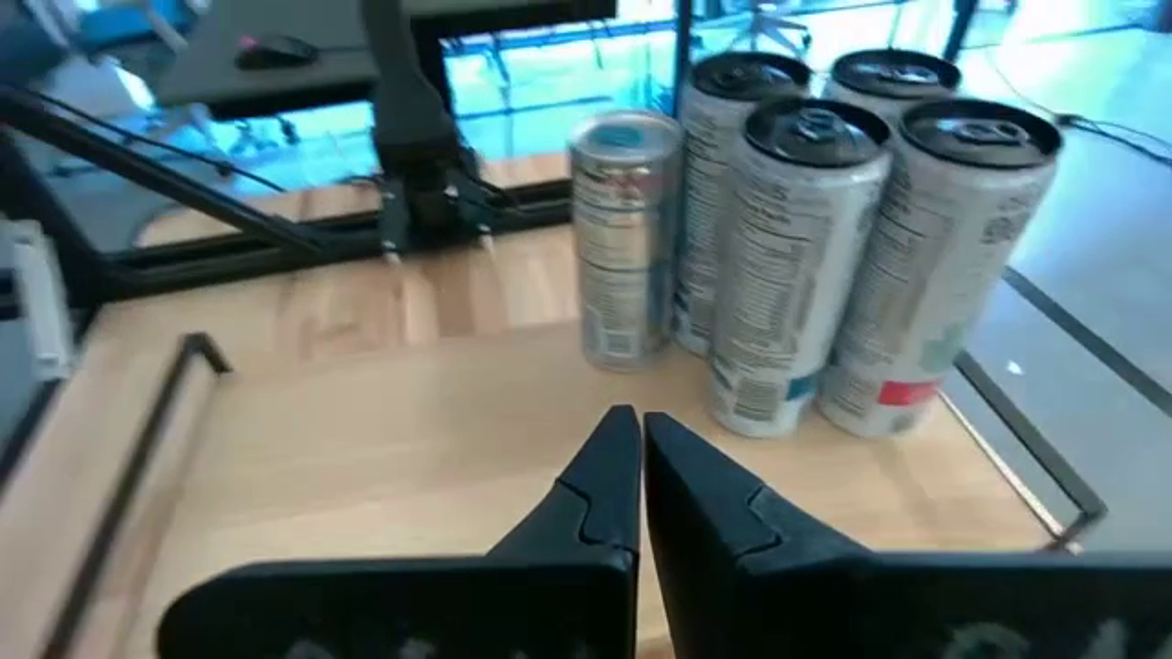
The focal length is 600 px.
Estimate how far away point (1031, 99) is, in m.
2.76
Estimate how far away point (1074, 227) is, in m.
2.11
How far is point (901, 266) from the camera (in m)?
0.23
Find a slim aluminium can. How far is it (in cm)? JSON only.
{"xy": [629, 140], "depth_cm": 26.4}
